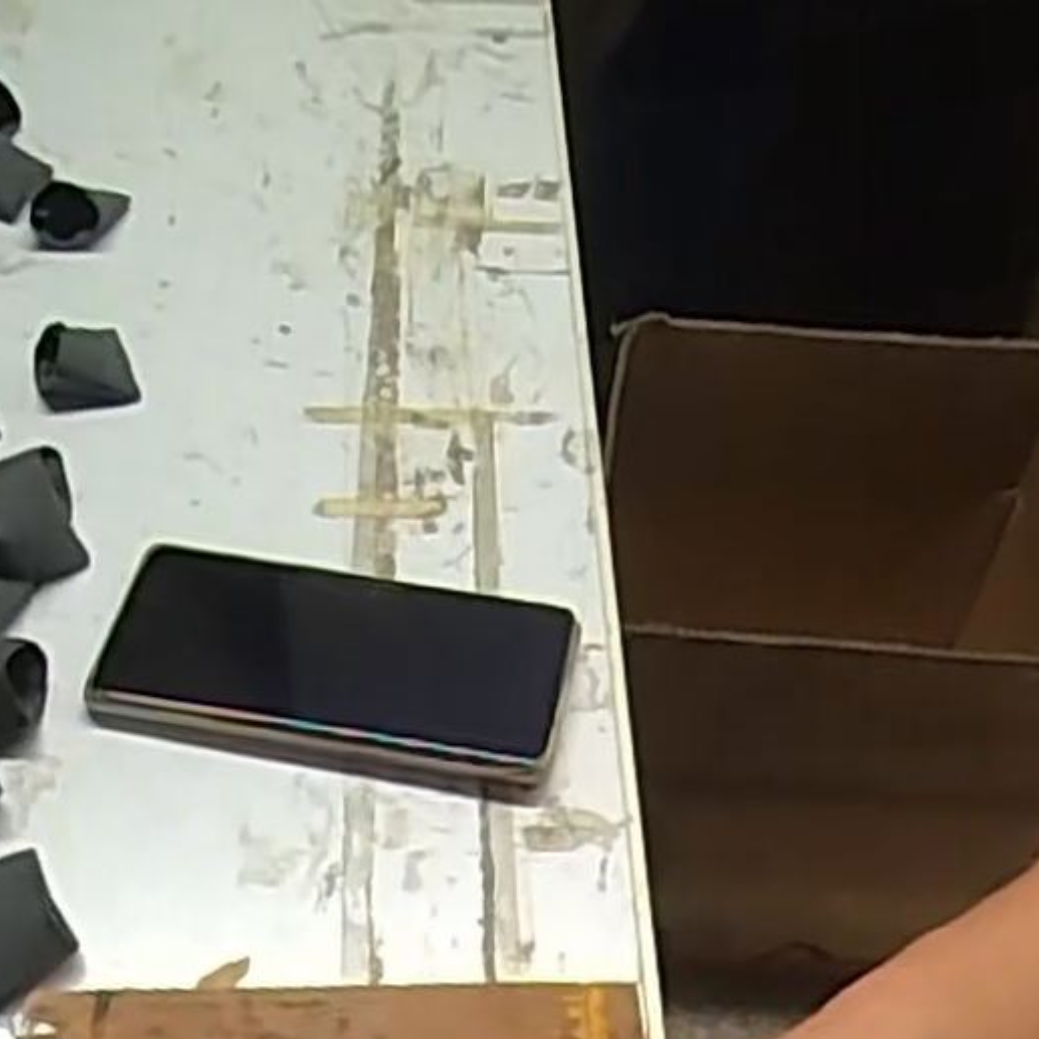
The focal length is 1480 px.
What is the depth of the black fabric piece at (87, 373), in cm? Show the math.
Edges: (34, 378), (136, 378)
Actual span across the line of sight ≈ 4.3 cm
Apparent span = 136 - 34 = 102 px
Distance = focal length · actual span / apparent span = 1480 · 4.3 / 102 = 62.4 cm
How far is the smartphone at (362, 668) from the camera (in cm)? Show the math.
Edges: (112, 622), (563, 702)
Actual span across the line of sight ≈ 16.2 cm
Apparent span = √((563 - 112)² + (702 - 622)²) = 458 px
Distance = focal length · actual span / apparent span = 1480 · 16.2 / 458 = 52.3 cm
